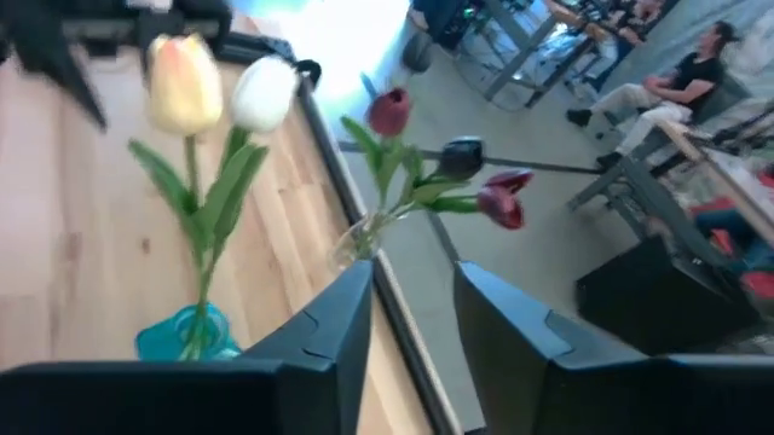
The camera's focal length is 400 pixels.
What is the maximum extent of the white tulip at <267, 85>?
It's 0.048 m long.

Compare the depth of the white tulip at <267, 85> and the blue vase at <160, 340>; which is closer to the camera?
The white tulip is in front.

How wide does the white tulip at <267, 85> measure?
Approximately 0.034 m.

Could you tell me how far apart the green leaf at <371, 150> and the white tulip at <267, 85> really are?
~0.149 m

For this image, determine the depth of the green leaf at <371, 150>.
The green leaf at <371, 150> sits about 0.369 m away.

